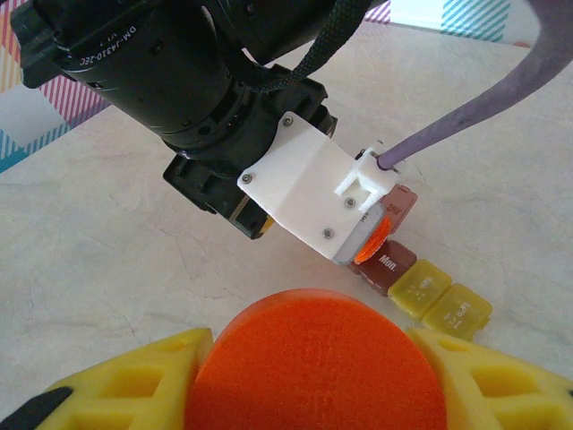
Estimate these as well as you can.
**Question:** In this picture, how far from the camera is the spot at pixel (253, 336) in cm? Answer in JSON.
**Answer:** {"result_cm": 6.4}

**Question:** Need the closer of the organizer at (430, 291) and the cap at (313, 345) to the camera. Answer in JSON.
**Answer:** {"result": "cap"}

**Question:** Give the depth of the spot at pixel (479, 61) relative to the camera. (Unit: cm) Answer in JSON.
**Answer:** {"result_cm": 44.3}

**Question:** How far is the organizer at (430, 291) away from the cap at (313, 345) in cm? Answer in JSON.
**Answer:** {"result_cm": 20.9}

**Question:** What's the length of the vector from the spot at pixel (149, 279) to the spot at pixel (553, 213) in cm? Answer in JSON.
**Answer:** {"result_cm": 36.5}

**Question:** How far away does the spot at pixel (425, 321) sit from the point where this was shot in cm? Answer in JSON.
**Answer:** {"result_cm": 24.0}

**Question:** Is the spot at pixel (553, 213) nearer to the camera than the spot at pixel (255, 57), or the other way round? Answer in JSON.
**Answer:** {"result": "spot at pixel (255, 57)"}

